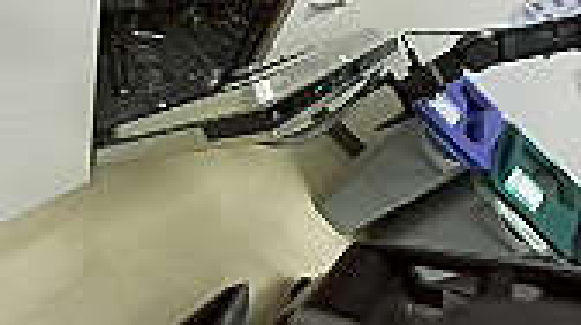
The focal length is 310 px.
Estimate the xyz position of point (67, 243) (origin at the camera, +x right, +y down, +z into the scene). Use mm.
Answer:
(-622, 227, 874)

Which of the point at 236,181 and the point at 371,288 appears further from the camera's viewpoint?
the point at 236,181

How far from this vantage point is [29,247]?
0.831m

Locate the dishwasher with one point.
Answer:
(261, 91)

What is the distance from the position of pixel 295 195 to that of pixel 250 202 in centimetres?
23.3

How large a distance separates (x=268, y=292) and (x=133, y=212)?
0.517m

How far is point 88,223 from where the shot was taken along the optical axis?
92.5 centimetres

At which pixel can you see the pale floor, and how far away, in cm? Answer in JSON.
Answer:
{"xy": [157, 250], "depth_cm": 97.4}

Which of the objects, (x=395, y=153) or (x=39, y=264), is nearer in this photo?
(x=39, y=264)

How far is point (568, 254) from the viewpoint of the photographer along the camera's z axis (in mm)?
850

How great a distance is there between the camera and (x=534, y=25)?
0.611 metres

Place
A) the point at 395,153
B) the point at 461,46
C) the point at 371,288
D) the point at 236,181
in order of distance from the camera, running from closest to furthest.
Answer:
the point at 371,288 → the point at 461,46 → the point at 395,153 → the point at 236,181

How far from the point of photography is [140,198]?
103.8cm

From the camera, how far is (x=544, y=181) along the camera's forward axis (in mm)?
999

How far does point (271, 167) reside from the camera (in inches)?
55.89

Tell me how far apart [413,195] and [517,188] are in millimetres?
298

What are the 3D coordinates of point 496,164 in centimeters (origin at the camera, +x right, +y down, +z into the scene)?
(59.0, 0.5, 89.9)

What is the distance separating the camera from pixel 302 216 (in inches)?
53.07

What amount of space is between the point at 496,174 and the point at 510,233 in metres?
0.195
